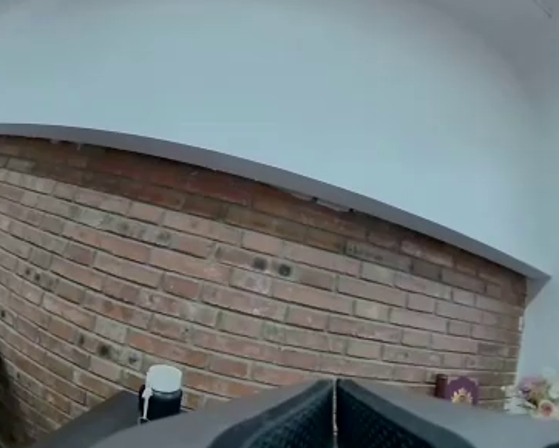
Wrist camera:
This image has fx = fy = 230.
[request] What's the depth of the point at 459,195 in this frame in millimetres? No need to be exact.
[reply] 614 mm
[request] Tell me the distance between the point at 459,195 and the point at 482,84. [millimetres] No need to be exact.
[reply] 836 mm
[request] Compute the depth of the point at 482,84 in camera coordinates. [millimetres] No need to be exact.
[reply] 861 mm
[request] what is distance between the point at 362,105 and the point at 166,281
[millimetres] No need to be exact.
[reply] 788 mm
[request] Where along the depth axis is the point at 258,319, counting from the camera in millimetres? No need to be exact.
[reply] 607 mm
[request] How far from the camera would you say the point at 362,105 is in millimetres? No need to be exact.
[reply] 691 mm
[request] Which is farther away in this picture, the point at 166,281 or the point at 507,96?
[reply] the point at 507,96
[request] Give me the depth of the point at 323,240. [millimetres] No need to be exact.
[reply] 687 mm
